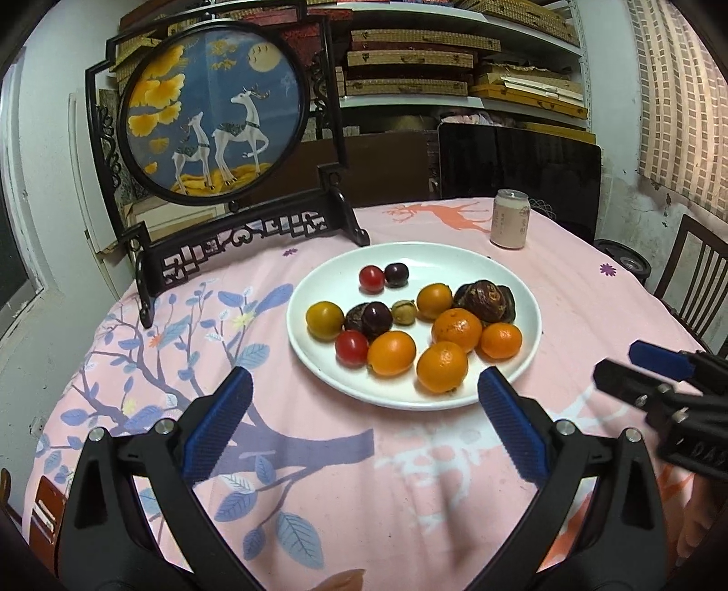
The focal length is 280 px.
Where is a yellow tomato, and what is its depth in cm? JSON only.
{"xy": [325, 320], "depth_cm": 25.2}
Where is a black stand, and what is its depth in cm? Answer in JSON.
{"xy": [213, 108], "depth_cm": 30.2}
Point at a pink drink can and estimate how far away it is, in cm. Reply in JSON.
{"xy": [509, 218], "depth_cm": 39.1}
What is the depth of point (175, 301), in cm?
35.7
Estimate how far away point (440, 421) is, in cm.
19.4
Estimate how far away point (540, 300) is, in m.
0.30
